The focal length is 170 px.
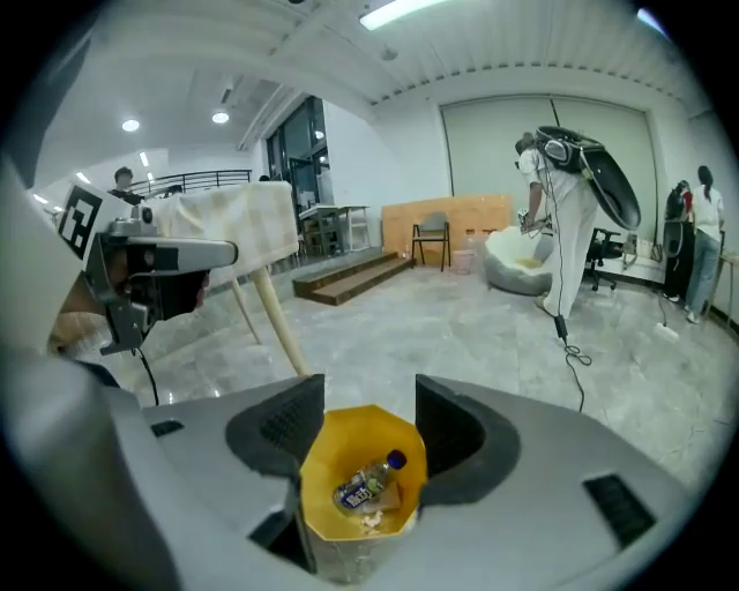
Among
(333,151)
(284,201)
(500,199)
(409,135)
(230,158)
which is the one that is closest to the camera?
(284,201)

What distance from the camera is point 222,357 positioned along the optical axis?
34.49 inches

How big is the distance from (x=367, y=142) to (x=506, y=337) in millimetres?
3555

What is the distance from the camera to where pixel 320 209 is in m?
2.440

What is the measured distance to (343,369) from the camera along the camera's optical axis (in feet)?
2.448

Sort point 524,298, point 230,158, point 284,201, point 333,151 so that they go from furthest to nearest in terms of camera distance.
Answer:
point 230,158 > point 333,151 > point 524,298 > point 284,201

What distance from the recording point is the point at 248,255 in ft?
1.118

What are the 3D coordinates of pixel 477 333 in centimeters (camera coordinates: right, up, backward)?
(61.4, -23.9, -86.1)

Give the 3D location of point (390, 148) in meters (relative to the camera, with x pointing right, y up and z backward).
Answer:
(0.400, 2.400, -2.447)

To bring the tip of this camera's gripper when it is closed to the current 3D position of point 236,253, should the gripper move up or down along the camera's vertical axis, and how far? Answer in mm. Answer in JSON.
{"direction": "up", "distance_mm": 89}

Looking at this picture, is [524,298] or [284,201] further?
[524,298]

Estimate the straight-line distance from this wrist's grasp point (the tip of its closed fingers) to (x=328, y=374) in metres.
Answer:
0.720

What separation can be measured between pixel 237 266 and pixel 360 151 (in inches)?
138.80

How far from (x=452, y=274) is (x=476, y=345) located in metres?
1.418

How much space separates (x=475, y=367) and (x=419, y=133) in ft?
10.407

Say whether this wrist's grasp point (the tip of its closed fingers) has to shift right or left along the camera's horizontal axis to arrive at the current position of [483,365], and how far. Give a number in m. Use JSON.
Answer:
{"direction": "right", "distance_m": 0.511}

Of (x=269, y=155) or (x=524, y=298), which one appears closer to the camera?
(x=524, y=298)

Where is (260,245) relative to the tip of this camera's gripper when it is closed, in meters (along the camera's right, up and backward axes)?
(-0.240, 0.157, -0.253)

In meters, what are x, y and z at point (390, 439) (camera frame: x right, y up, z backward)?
(0.046, -0.293, -0.278)

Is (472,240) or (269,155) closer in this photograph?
(472,240)

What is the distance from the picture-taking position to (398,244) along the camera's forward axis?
112.40 inches

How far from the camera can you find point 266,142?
464.8 centimetres

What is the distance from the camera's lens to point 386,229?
9.597ft

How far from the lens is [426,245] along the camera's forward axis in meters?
2.603

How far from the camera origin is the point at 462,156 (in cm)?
202.9

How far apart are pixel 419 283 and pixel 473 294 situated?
583 mm

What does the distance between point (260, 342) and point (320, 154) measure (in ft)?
15.303
